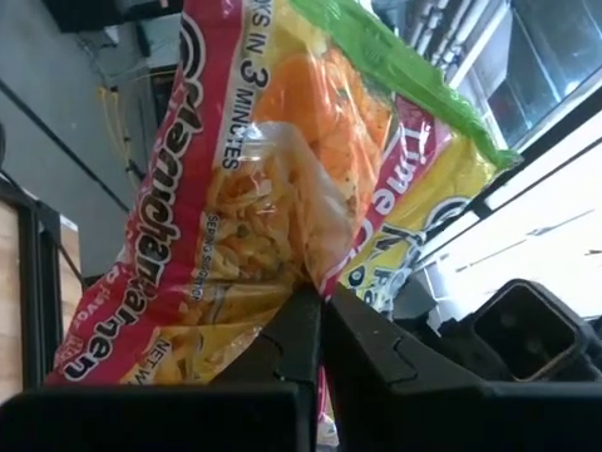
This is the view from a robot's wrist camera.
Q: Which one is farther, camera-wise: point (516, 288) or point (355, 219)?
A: Point (516, 288).
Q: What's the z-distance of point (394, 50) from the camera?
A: Around 4.4 inches.
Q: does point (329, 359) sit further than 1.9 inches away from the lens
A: Yes.
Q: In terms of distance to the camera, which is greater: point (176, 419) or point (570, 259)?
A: Point (570, 259).
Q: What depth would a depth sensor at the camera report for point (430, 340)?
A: Around 9.5 inches.
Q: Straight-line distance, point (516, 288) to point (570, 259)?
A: Around 110.9 inches.
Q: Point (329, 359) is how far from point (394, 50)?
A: Around 3.2 inches.
